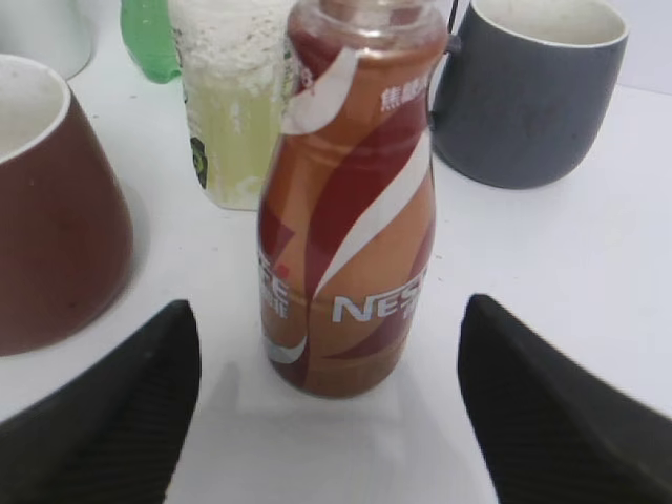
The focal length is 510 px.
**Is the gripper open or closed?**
Open

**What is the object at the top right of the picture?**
A dark grey cup

**I'm wondering how far point (x=606, y=116) is from the bottle @ (x=347, y=232). In mm, please. Answer in JSON.**
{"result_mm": 286}

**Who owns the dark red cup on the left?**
Can't tell from the photo

**What's the range from the camera to the bottle @ (x=347, y=232)? In mm, please. Answer in JSON.**
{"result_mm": 135}

**Point (x=253, y=396) is how far from the camera? In mm, please. Answer in JSON.**
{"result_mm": 188}

**Is the gap between the camera and point (x=28, y=341) smaller than 80 mm? Answer in JSON.**
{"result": false}

